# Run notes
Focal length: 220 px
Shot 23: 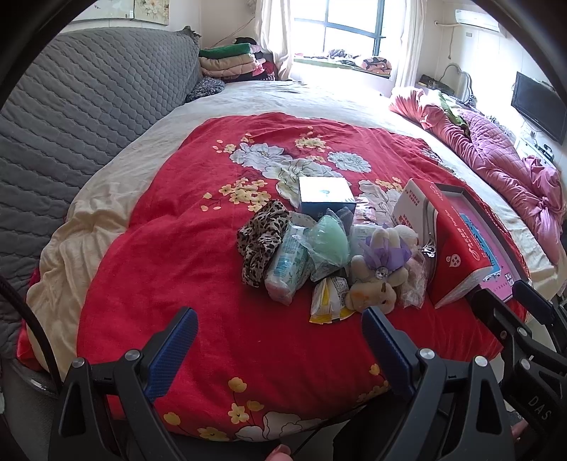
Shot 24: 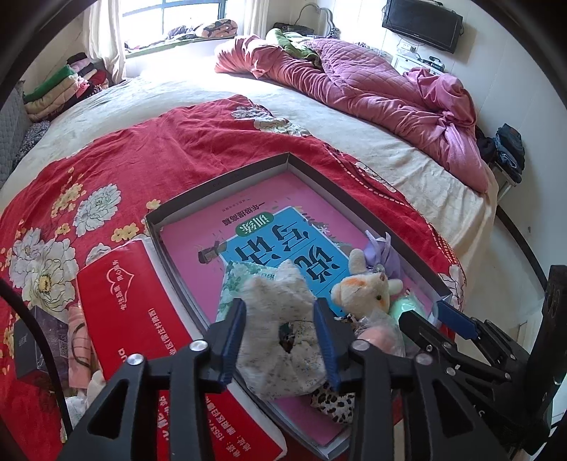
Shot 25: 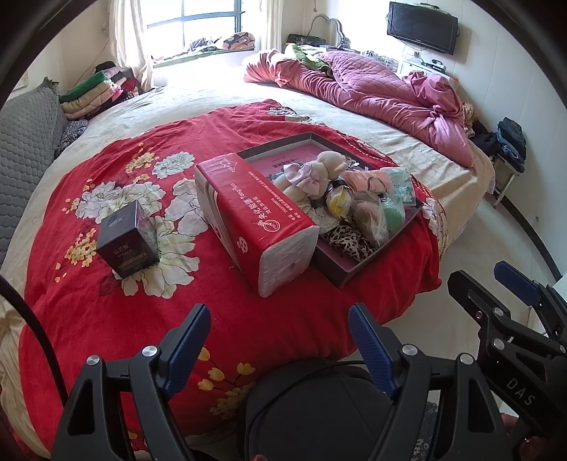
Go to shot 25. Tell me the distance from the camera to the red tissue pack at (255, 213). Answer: 0.215 m
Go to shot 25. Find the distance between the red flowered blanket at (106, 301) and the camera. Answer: 0.231 m
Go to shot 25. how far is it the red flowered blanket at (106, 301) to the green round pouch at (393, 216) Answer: 0.432 m
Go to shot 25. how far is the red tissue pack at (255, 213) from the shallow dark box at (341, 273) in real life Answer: 0.118 m
